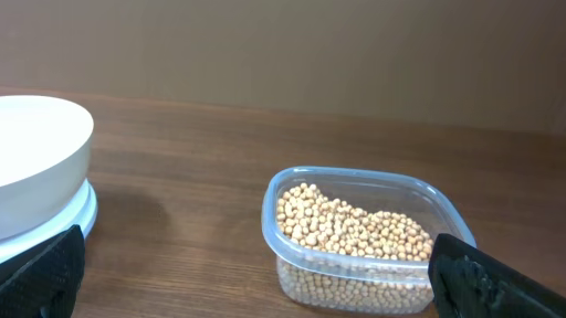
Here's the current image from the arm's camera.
Which side of the white bowl at (0, 147) do I nudge, left or right, so it ends up closer to the middle of the image? Answer: left
Is a left pan the correct fix for the white bowl at (0, 147) being off-centre? Answer: yes
